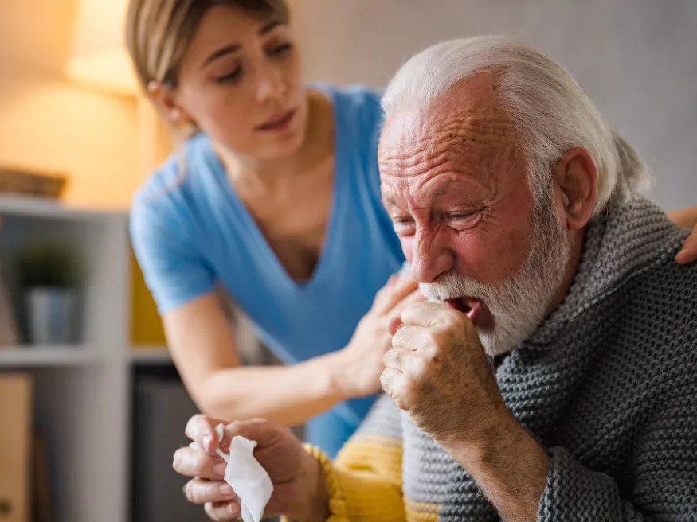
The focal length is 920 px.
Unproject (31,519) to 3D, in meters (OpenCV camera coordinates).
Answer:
(-0.96, 0.78, 2.75)

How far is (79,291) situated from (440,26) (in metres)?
1.39

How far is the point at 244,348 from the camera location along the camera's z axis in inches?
123

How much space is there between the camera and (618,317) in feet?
3.65

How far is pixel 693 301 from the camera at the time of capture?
1066 mm

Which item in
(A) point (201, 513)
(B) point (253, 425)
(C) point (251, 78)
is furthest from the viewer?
(A) point (201, 513)

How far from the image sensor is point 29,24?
3.12m

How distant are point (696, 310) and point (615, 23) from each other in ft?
5.18

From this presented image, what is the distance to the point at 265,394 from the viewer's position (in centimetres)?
155

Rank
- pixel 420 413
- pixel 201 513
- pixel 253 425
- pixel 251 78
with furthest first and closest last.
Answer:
pixel 201 513 → pixel 251 78 → pixel 253 425 → pixel 420 413

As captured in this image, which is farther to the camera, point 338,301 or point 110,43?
point 110,43

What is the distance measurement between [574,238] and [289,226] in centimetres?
74

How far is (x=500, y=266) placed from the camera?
3.53ft

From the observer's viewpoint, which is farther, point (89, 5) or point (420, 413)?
point (89, 5)

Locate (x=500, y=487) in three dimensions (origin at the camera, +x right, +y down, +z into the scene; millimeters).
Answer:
(166, 248, 1014)

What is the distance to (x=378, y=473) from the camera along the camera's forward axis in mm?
1360

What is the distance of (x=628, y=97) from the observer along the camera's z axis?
242 cm

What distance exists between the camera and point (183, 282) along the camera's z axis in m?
1.73

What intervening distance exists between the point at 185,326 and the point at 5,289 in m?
1.14

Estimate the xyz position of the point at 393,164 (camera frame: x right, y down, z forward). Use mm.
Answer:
(53, -115, 1097)

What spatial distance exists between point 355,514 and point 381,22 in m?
2.17

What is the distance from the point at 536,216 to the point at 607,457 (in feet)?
0.95
